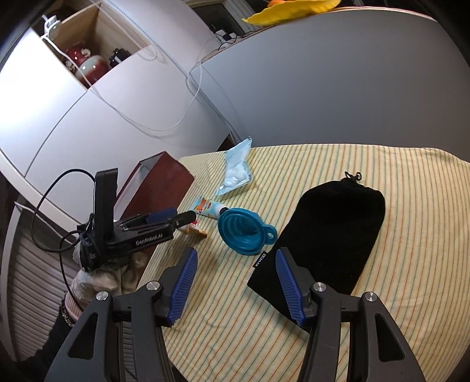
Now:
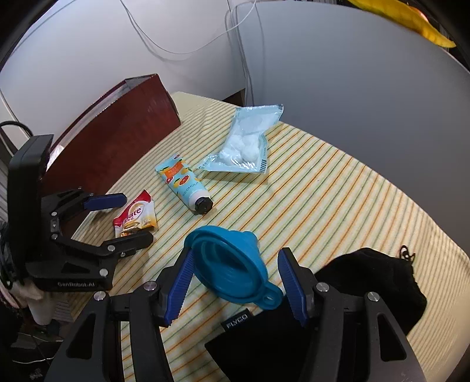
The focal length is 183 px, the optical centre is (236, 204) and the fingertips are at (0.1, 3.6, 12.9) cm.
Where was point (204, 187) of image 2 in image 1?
[222, 203]
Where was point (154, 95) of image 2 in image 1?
[169, 166]
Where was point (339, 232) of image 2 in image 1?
[305, 189]
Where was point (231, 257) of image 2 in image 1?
[246, 226]
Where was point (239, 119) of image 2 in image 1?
[228, 158]
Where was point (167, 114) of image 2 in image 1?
[182, 174]
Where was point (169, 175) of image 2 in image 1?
[200, 208]
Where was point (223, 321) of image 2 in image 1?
[253, 264]
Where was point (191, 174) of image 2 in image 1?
[212, 201]
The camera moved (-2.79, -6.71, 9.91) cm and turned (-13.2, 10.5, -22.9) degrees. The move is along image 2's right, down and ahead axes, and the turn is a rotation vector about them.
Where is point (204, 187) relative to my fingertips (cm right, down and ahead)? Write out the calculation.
In image 1: (222, 203)
Lens distortion: small
Without the rotation = (222, 203) rotated by (13.2, -10.5, 22.9) degrees = (197, 148)
Parallax in y = 148 - 187 = -39 px
Pixels from centre = 148 - 204 = -56 px
Depth = (focal length * move down - pixels from centre * move ahead) / parallax = (183 * (-6.71) - (-56) * 9.91) / (-39) = (-1227.93 - (-554.96)) / (-39) = -672.97 / (-39) = 17.3 cm
Right of the camera = (x - centre x) * depth / focal length = (204 - 236) * 17.3 / 183 = -3.0 cm
Down from the camera = (y - centre y) * depth / focal length = (187 - 204) * 17.3 / 183 = -1.6 cm
From the fingertips = (right, down, depth) - fingertips = (-3.0, -1.6, 17.3) - (0.1, 3.6, 12.9) = (-3.1, -5.2, 4.4) cm
Would closing now pinch that exact spot? no
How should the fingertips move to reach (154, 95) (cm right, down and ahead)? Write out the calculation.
In image 1: (169, 166)
Lens distortion: too large to triangulate
Depth by eye ≈ 20.7 cm
Right of the camera ≈ -11.7 cm
Down from the camera ≈ -15.5 cm
From the fingertips = (right, down, depth) - fingertips = (-11.7, -15.5, 20.7) - (0.1, 3.6, 12.9) = (-11.8, -19.1, 7.8) cm
Would closing now pinch that exact spot? no
